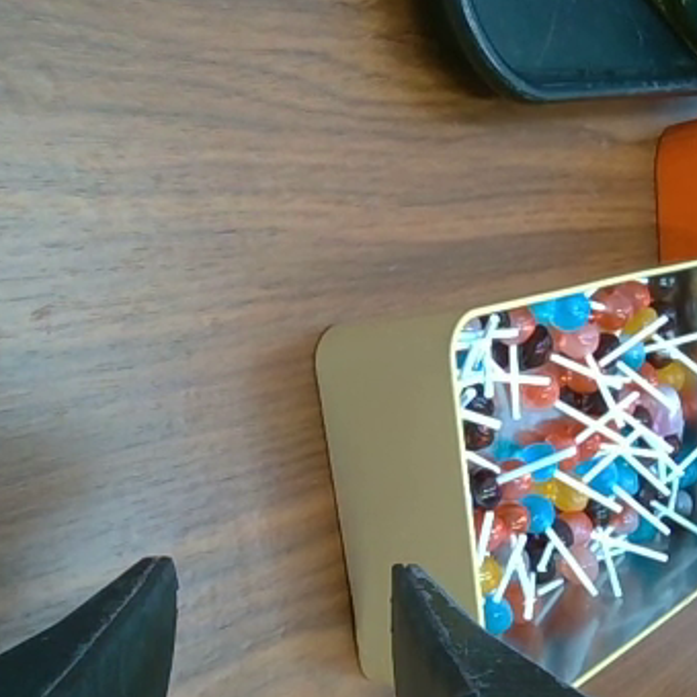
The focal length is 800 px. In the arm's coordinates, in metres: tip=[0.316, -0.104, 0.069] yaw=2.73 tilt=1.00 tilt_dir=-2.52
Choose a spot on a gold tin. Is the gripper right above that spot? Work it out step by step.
Gold tin: pixel (392, 503)
Going straight down, the gripper lands at: (138, 540)
Gap right in the image ≈ 0.063 m
Gap up in the image ≈ 0.007 m
Image right, in the arm's axes = (cos(yaw), sin(yaw)) = (cos(2.73), sin(2.73)) = (-0.916, 0.400)
Image up, in the arm's axes = (-sin(yaw), cos(yaw)) = (-0.400, -0.916)
Move = gap right × image right + gap up × image up = 0.063 × (-0.916, 0.400) + 0.007 × (-0.400, -0.916) = (-0.061, 0.019) m
Goal = tip + move = (0.316, -0.104) + (-0.061, 0.019) = (0.255, -0.085) m
Distance to move = √((-0.061)² + 0.019²) = 0.064 m
Lined up (within 0.02 m)? 0.064 ≥ 0.02, so no
